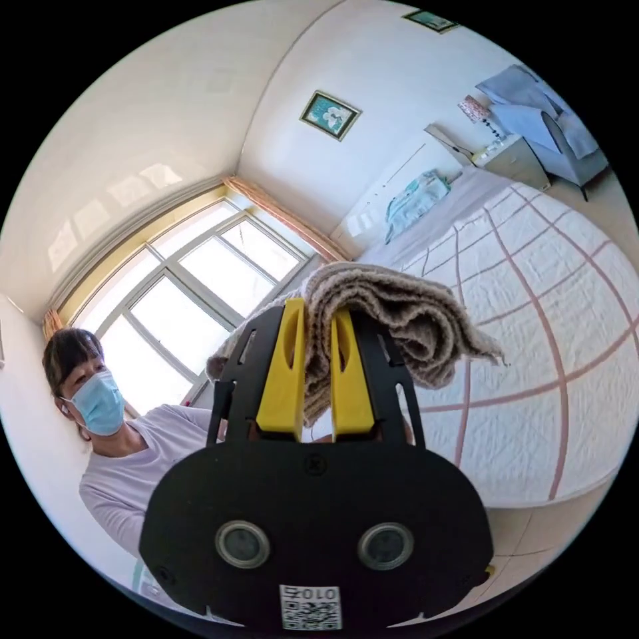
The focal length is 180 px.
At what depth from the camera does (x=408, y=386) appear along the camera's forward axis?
0.071 m

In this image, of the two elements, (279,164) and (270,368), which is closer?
(270,368)

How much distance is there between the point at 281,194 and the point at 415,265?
7.844 ft

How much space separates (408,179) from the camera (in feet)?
4.788

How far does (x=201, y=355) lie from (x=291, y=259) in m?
1.782

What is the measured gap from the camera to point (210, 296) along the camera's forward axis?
1.876 m

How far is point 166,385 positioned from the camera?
140.8 cm

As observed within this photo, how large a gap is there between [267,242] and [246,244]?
1.081 ft

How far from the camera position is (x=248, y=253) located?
230.8 centimetres

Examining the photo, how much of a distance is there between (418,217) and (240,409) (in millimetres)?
1836

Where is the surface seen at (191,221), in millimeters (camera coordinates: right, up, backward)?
(-1838, 1503, -2048)

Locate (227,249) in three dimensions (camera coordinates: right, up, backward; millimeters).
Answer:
(-1214, 1021, -2183)

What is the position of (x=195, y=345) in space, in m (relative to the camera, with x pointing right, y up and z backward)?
(-1.293, -0.199, -1.687)

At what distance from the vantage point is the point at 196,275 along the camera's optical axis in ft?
6.168

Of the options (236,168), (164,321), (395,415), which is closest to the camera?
(395,415)

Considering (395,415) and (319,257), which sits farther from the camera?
(319,257)

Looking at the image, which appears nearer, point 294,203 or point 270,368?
point 270,368

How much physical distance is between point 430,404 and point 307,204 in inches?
107.27

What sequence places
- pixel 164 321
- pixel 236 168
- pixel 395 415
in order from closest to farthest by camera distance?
pixel 395 415, pixel 164 321, pixel 236 168

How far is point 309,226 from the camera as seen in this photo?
7.590 feet

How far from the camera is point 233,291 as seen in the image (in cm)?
205.5

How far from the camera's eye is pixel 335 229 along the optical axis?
7.906ft

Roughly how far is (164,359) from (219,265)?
1271 mm
